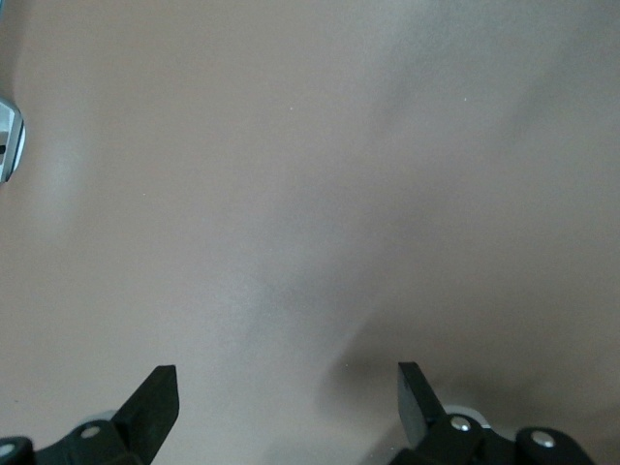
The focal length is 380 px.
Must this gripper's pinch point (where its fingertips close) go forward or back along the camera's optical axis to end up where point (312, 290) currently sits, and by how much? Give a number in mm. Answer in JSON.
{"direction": "forward", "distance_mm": 177}

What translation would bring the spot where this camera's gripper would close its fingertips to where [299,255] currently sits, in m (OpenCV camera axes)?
(0.000, -0.041, 0.168)

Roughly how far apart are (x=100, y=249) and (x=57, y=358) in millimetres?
174

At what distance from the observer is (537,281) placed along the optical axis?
0.977 feet

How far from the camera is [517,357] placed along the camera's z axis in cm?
32.3

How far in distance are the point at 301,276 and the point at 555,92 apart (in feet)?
0.779

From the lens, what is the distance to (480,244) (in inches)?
11.71

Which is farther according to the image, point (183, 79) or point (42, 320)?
point (42, 320)

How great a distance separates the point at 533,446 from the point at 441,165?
222 mm

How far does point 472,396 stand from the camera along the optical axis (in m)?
0.344

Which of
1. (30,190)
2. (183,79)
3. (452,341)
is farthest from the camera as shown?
(30,190)

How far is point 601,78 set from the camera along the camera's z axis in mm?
246

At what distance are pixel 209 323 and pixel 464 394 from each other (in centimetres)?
25.3

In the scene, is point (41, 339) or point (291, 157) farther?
point (41, 339)

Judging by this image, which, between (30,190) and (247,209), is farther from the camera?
(30,190)

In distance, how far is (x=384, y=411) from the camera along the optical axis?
369 mm

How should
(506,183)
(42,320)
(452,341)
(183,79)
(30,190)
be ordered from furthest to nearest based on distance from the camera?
1. (42,320)
2. (30,190)
3. (452,341)
4. (183,79)
5. (506,183)

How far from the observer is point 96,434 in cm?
10.2

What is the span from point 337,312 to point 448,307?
96 millimetres

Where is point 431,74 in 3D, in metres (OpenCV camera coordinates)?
(0.085, -0.114, 0.265)

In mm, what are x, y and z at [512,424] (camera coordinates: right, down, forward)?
(186, 177, 345)

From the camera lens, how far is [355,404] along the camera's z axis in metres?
0.373

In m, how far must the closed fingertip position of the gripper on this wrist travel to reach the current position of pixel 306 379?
0.229

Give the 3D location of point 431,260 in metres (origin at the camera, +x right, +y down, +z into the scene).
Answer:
(0.099, 0.022, 0.310)

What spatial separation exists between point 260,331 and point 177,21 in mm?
277

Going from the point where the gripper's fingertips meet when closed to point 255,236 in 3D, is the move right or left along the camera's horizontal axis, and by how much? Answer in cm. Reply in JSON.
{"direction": "left", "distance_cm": 4.0}

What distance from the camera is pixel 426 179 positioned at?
0.289 m
